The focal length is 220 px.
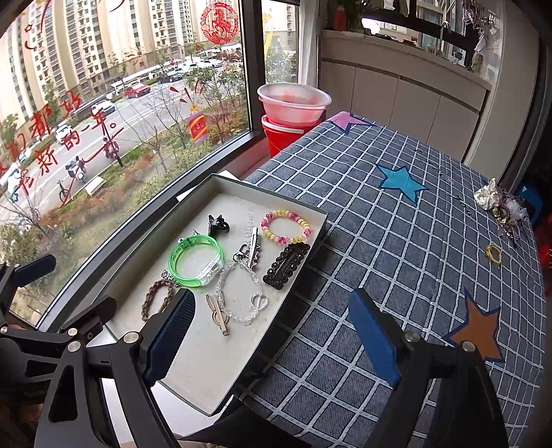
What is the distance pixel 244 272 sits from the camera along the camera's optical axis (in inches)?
11.06

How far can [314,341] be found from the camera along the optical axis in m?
0.23

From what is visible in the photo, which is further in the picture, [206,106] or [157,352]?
[206,106]

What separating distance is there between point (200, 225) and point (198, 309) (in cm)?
13.9

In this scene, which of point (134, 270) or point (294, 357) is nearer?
point (294, 357)

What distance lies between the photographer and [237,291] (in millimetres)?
262

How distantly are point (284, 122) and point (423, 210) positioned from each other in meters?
0.91

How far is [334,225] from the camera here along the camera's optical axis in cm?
33.8

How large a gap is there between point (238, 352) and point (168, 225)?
0.689 feet

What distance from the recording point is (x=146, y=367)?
0.06m

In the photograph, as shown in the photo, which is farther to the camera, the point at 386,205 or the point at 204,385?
the point at 386,205

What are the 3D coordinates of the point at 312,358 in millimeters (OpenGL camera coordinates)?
(41, -148, -212)

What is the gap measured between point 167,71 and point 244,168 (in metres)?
0.76

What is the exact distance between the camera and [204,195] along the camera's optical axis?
1.211ft

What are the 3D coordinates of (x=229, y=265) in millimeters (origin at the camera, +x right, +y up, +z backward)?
(-61, -54, -282)

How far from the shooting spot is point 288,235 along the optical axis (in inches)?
12.62

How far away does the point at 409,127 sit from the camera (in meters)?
1.20
